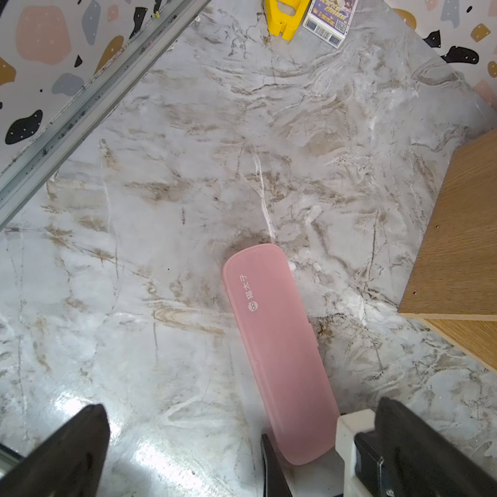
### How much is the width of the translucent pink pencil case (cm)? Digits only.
7.3

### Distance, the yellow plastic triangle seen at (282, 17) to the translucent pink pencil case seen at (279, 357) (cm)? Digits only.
39.7

